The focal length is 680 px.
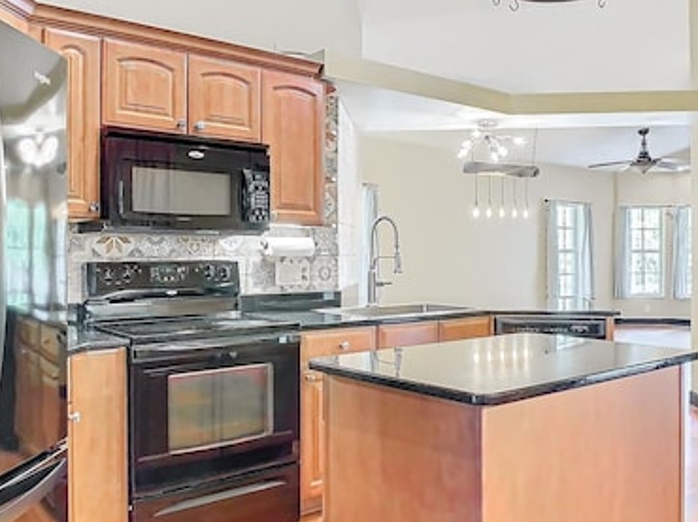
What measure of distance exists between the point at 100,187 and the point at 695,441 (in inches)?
157

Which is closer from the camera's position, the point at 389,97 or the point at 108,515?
the point at 108,515

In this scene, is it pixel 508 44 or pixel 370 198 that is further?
pixel 370 198

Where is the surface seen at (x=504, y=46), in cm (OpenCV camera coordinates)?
(144, -198, 630)

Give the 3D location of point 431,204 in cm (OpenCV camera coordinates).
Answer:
(109, -74, 897)

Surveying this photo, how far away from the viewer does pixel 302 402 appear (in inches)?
124

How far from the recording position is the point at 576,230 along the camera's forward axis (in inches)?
436

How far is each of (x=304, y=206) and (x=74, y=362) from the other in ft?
5.24

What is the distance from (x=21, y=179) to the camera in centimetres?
177

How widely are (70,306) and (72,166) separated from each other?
635 mm

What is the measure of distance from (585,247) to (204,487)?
9534 mm

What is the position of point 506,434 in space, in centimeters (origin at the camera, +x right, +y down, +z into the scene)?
(38, 42, 160)

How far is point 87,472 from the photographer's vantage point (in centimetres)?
259

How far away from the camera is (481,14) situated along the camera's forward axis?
5.70 metres

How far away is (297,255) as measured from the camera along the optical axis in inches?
155

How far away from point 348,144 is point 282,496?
2.30 m

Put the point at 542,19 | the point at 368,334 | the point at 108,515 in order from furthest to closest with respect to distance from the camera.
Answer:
the point at 542,19, the point at 368,334, the point at 108,515

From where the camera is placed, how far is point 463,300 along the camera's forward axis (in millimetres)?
9408

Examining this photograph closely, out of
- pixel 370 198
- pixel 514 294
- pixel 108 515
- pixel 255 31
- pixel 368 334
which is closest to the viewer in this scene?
pixel 108 515

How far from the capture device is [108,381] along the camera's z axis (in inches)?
104

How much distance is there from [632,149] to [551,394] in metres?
8.79

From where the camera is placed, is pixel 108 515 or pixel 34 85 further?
pixel 108 515

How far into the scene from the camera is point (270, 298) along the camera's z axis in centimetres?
384
